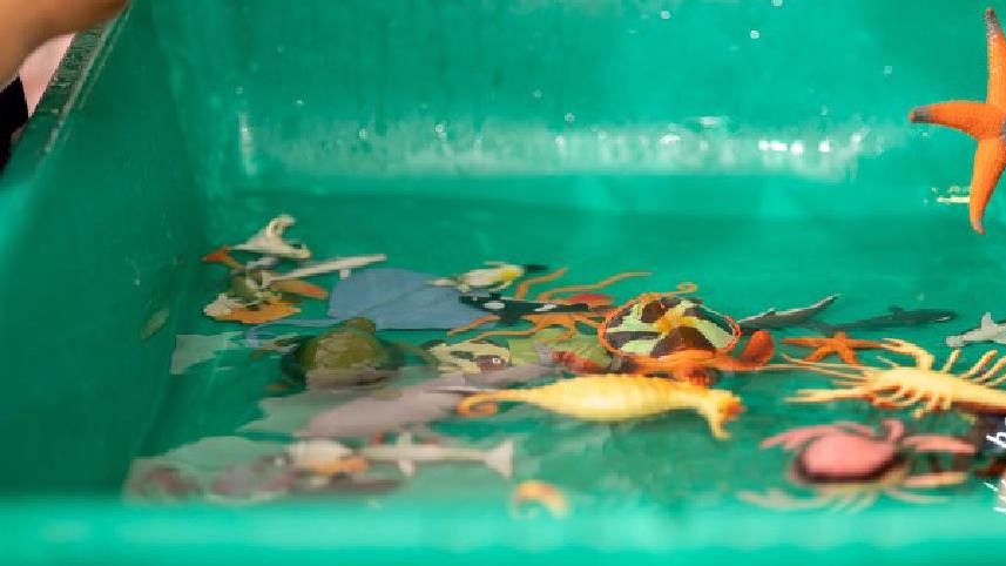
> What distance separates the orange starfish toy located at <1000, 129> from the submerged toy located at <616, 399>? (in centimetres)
21.9
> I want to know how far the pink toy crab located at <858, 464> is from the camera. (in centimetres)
88.0
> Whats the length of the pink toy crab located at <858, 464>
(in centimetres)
9.7
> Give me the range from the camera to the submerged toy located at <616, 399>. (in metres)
0.945
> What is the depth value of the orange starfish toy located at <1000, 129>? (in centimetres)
99.6
